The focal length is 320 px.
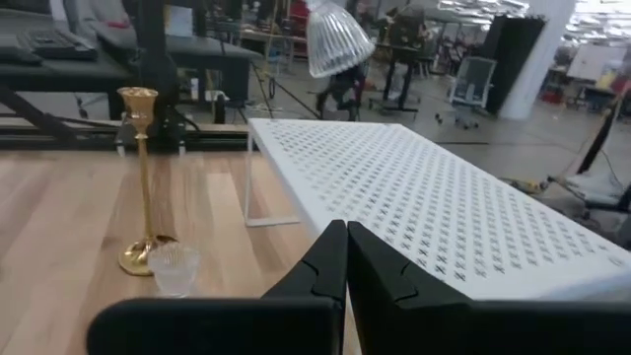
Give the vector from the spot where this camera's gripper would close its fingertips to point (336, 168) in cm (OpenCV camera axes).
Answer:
(0.8, -2.9, 18.8)

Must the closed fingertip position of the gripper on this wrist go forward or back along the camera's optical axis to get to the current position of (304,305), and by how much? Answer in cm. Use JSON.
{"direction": "back", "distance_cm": 7.4}

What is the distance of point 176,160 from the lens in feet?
1.965

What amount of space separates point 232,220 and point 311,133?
17.8 centimetres

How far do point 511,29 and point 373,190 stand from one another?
5.756 m

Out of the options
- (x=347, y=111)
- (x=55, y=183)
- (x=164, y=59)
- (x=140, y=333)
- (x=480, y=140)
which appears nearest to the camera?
(x=140, y=333)

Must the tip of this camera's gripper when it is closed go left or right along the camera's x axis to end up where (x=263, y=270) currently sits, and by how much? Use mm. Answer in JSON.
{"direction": "left", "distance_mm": 72}

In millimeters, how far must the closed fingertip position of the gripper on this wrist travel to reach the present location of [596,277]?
195

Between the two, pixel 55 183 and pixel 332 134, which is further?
pixel 55 183

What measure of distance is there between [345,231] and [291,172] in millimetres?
185

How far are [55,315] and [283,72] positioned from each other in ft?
13.579

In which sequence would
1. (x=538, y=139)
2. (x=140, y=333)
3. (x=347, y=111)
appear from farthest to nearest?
(x=538, y=139), (x=347, y=111), (x=140, y=333)

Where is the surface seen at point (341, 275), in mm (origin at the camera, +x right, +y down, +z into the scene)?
(5, 20, 67)

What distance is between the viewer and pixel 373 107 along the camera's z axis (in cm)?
442.1

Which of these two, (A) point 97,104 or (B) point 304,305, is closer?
(B) point 304,305

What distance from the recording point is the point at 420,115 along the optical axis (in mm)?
4557

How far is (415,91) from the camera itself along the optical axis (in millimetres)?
5007

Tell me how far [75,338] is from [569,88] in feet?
20.633

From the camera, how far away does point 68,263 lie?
340 millimetres

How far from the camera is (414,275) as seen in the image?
66 mm

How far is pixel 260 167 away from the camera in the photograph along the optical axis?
629 mm

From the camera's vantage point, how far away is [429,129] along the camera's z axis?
4112 mm

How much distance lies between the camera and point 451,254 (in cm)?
19.9

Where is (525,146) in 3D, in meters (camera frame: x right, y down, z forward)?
(2.737, -0.436, 4.159)

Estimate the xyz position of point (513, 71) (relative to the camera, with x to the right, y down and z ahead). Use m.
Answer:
(3.076, -1.693, 4.976)

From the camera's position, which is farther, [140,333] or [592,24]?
[592,24]

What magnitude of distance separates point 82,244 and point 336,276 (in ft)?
1.359
